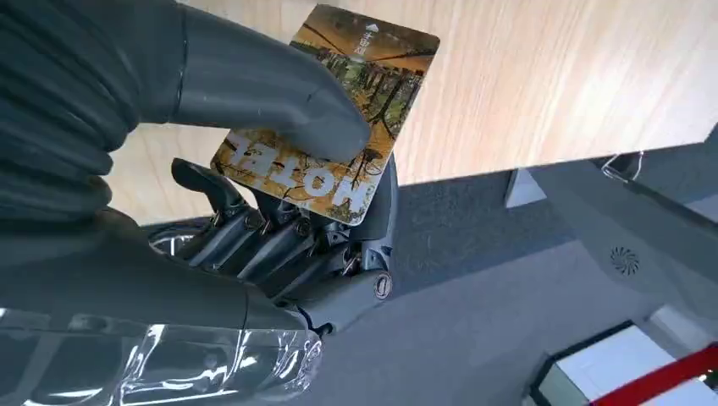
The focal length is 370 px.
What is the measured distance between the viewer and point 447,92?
0.869 feet

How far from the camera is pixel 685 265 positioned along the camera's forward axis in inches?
39.90

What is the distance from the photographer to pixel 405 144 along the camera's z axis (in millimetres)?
279
